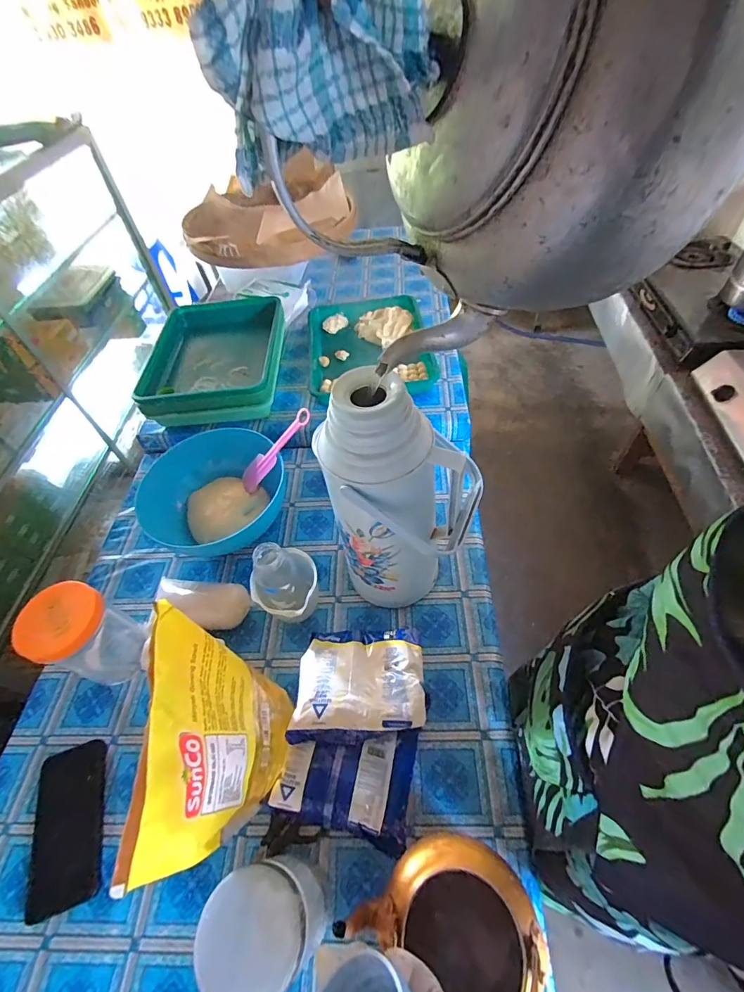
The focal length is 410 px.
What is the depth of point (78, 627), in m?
0.53
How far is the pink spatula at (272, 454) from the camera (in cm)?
71.9
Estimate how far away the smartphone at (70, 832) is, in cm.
51.0
